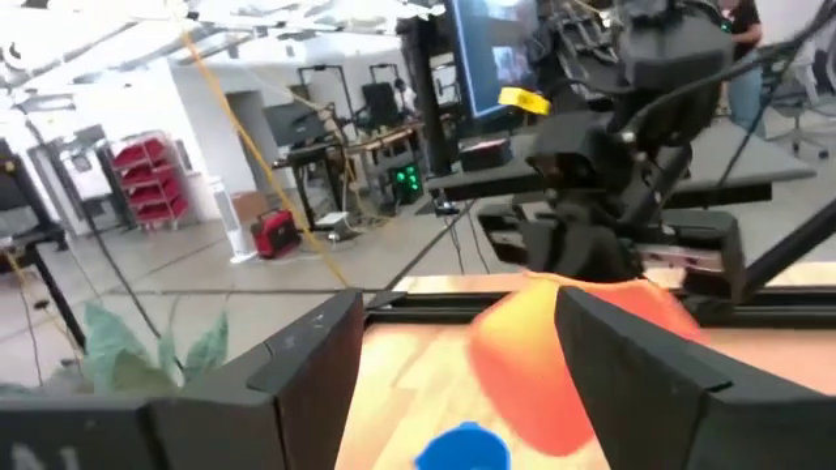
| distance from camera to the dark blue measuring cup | 391 millimeters |
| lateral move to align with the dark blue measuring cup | 33 millimeters to the right |
